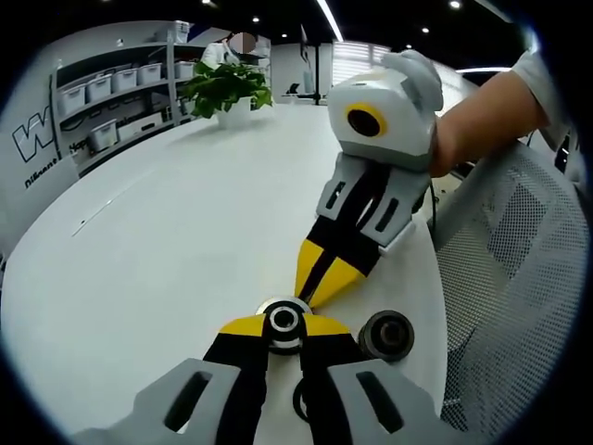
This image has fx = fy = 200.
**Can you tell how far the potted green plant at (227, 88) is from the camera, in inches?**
21.8

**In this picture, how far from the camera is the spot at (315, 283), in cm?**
14.7

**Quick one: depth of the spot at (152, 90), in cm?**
149.0

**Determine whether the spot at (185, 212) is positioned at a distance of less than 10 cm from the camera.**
No

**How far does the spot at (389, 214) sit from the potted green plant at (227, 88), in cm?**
72.0

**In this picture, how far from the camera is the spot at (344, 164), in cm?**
16.1

